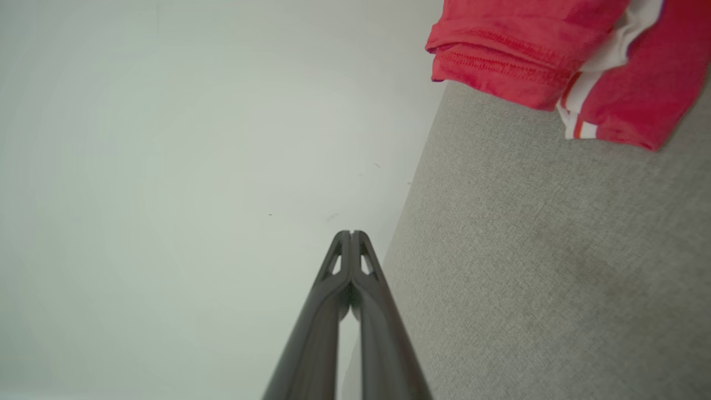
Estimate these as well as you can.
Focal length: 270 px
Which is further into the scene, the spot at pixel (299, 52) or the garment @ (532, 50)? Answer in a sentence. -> The spot at pixel (299, 52) is deeper.
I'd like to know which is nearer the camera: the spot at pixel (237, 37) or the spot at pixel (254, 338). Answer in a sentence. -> That would be the spot at pixel (237, 37).
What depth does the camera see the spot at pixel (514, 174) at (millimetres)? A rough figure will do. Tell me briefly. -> Roughly 177 millimeters from the viewpoint.
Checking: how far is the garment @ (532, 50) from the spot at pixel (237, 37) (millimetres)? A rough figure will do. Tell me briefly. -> Just about 486 millimeters.
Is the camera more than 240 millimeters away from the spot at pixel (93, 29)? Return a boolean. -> True
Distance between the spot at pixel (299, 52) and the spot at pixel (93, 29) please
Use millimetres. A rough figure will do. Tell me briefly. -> Estimated: 353 millimeters.
